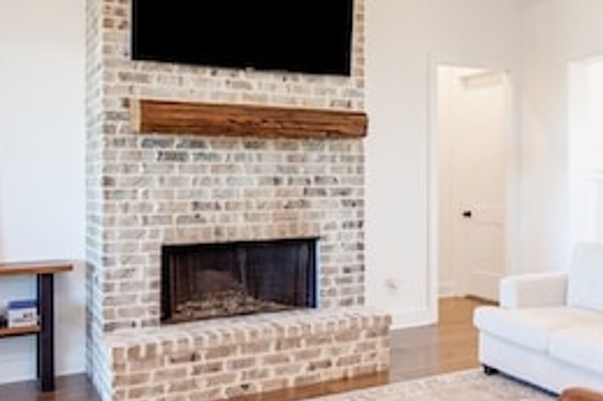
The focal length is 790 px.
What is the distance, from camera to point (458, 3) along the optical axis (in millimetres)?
6953

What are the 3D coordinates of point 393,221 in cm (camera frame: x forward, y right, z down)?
(663, 77, 17)

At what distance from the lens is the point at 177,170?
5.04 metres

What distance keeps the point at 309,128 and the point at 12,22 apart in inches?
71.9

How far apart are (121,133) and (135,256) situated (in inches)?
27.8

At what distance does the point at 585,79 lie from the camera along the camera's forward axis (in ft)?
22.0

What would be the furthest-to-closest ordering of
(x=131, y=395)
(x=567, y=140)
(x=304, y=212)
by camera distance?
(x=567, y=140), (x=304, y=212), (x=131, y=395)

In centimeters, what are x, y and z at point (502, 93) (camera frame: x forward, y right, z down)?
(795, 203, -109)

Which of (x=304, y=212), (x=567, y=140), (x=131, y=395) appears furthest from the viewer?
(x=567, y=140)

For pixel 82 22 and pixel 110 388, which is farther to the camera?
pixel 82 22

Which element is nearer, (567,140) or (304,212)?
(304,212)

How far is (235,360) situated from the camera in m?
4.71

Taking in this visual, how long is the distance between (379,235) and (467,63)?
5.73 feet

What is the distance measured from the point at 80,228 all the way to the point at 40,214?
235mm

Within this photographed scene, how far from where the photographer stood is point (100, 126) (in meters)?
4.95

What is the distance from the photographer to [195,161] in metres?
5.10

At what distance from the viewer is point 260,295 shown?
544 cm

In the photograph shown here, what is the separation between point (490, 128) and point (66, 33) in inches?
169

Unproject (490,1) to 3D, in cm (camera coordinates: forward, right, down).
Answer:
(712, 170, -178)

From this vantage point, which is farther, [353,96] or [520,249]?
[520,249]

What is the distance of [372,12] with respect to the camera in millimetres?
6600

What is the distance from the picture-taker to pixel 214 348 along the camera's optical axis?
466 cm

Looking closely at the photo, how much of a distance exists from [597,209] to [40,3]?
15.1ft
